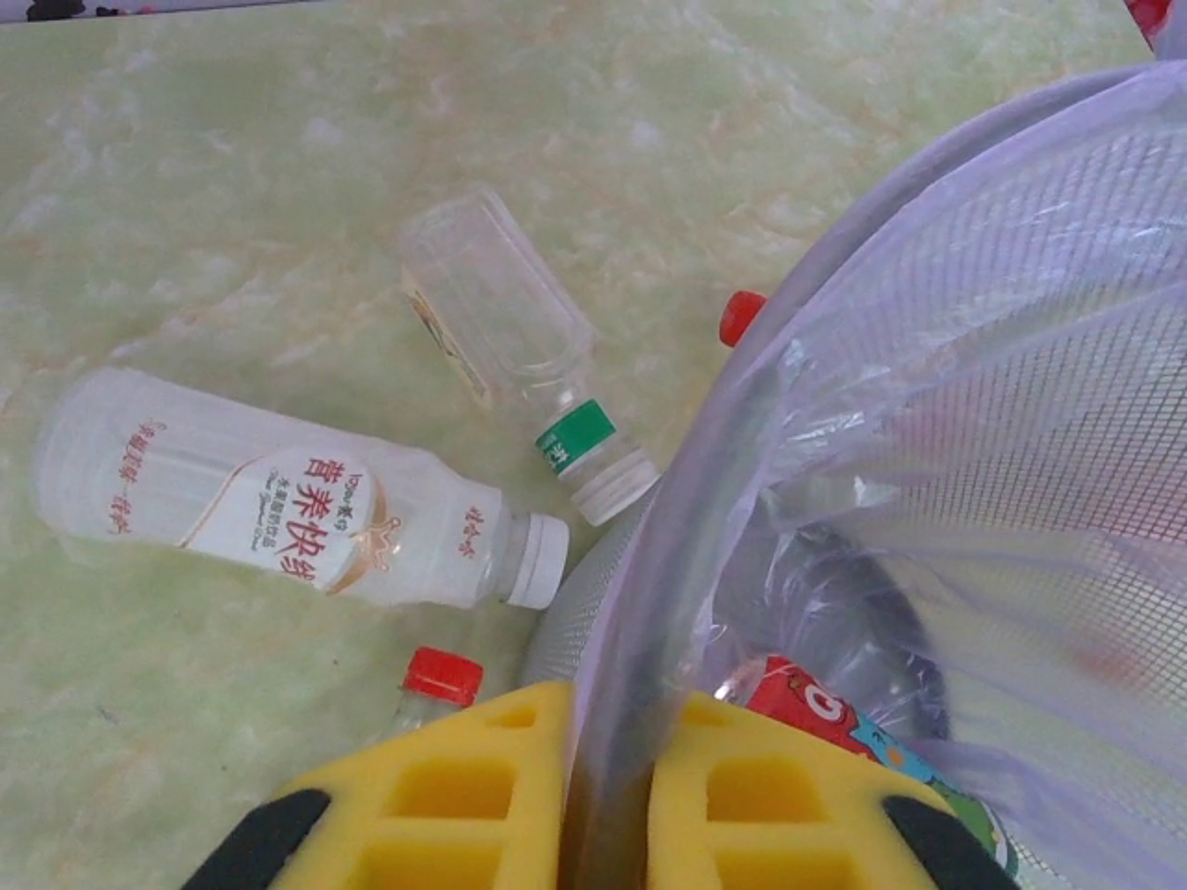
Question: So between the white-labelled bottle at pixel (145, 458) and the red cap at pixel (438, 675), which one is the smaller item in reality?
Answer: the red cap

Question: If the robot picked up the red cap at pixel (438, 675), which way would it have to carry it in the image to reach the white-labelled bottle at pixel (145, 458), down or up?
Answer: up

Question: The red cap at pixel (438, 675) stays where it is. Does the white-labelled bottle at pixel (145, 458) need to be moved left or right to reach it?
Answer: right

